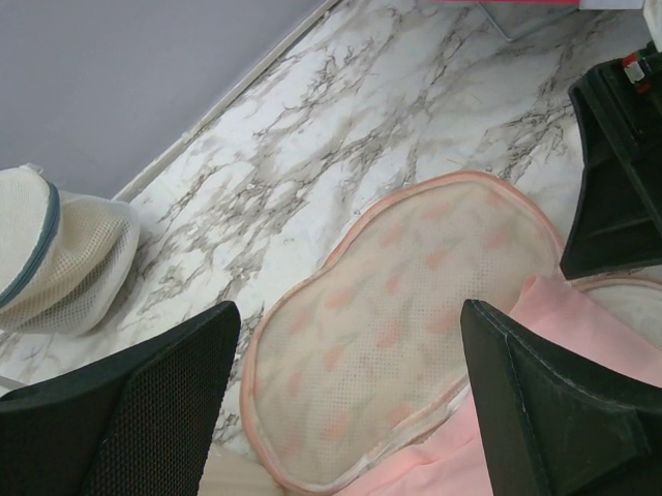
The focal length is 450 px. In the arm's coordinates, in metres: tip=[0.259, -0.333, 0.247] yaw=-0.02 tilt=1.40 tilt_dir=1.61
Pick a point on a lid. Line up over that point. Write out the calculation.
Lid: pixel (348, 311)
Where the gripper would land: (454, 414)
Gap right in the picture ≈ -0.092 m
Gap up in the picture ≈ 0.099 m
Picture right, in the arm's axes = (cos(yaw), sin(yaw)) = (cos(-0.02), sin(-0.02)) = (1.000, -0.020)
Picture up, in the arm's axes = (-sin(yaw), cos(yaw)) = (0.020, 1.000)
Move = gap right × picture right + gap up × picture up = -0.092 × (1.000, -0.020) + 0.099 × (0.020, 1.000) = (-0.090, 0.101) m
New position = tip + move = (0.259, -0.333) + (-0.090, 0.101) = (0.169, -0.232) m
Length of the move = √((-0.090)² + 0.101²) = 0.135 m
Already lined up (within 0.02 m)? 0.135 ≥ 0.02, so no
